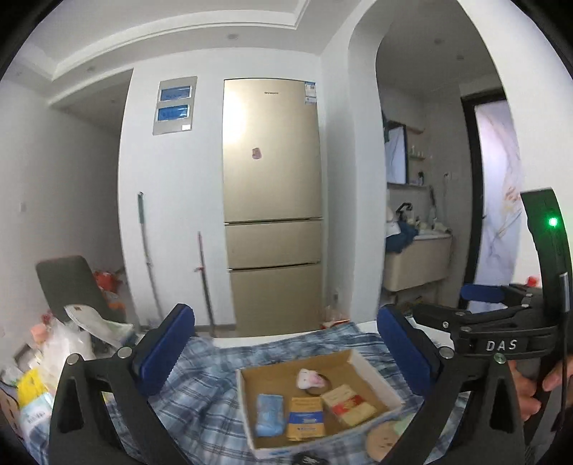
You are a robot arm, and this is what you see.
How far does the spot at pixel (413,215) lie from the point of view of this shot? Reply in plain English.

The depth of the spot at pixel (413,215) is 6.0 feet.

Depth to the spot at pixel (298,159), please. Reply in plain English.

The spot at pixel (298,159) sits 3.6 feet from the camera.

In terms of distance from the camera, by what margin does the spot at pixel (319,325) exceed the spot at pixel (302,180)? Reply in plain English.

Relative to the camera, the spot at pixel (319,325) is deeper than the spot at pixel (302,180) by 0.6 feet.

